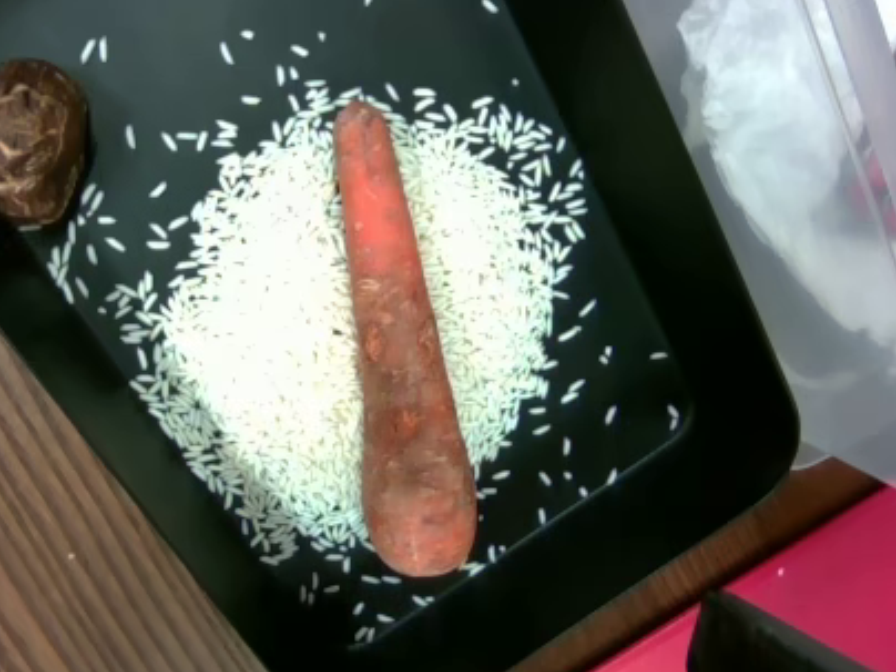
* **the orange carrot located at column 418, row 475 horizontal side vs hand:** Right
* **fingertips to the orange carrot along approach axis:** 11 cm
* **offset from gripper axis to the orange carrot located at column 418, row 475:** 2 cm to the right and 5 cm down
